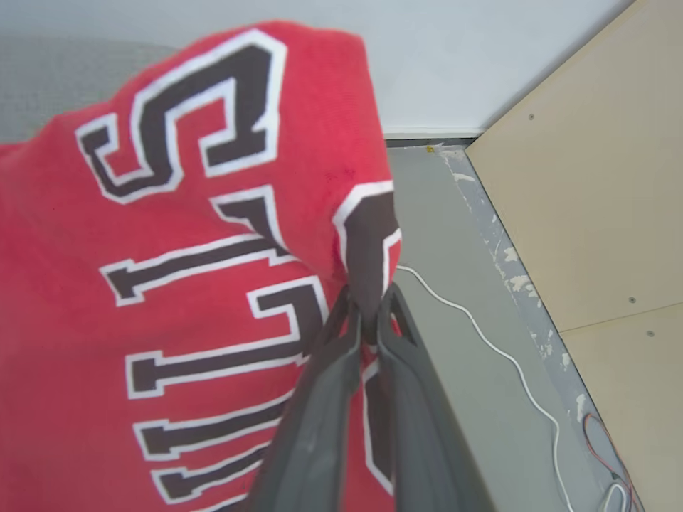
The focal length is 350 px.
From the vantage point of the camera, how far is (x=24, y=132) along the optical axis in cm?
24.1

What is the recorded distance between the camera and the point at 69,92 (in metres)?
0.269

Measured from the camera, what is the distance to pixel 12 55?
0.265m

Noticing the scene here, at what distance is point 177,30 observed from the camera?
0.425m

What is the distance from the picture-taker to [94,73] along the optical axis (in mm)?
287

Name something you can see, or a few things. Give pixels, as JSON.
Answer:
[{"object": "red garment", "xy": [140, 270]}]

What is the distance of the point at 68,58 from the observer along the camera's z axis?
0.927 feet

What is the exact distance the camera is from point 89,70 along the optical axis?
0.286 metres

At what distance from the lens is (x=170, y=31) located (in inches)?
16.63
